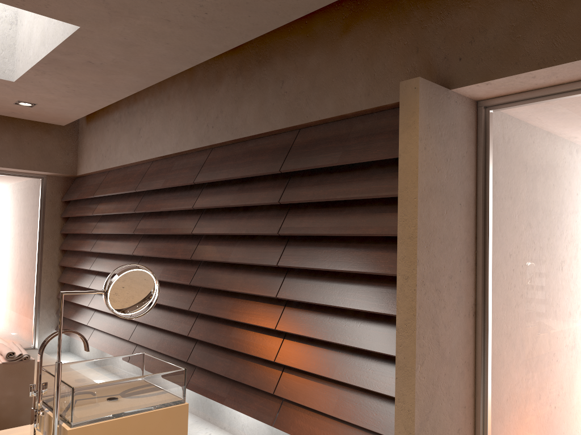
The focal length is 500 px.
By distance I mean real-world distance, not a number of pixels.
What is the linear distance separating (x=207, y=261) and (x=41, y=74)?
189 cm

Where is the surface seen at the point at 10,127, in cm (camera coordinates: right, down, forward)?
(-299, -96, 537)

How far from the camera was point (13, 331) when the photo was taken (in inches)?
221

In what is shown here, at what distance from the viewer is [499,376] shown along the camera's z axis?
2342mm

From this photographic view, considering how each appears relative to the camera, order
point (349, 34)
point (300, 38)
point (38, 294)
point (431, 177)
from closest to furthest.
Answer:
point (431, 177)
point (349, 34)
point (300, 38)
point (38, 294)

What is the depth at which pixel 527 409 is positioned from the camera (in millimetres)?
2241

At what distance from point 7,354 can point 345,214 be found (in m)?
2.23

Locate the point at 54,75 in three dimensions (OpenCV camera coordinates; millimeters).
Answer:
(-1781, -1074, 3800)

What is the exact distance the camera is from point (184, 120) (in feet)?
13.4

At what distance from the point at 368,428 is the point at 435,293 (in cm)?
79

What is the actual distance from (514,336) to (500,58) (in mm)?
1239

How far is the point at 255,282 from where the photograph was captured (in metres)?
3.21

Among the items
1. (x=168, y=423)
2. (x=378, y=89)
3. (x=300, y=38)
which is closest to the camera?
(x=168, y=423)

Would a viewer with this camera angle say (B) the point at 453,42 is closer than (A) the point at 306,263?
Yes

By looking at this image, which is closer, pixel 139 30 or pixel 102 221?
pixel 139 30

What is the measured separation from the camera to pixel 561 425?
2133mm

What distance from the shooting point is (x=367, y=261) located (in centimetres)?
253

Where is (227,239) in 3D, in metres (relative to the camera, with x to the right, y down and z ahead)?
(-0.44, 0.15, 3.54)

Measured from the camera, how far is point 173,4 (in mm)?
2600

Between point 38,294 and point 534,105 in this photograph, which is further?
point 38,294

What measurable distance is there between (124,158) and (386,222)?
3.24m

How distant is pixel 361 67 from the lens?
2702 millimetres

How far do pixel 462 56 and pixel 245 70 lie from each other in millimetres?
1653
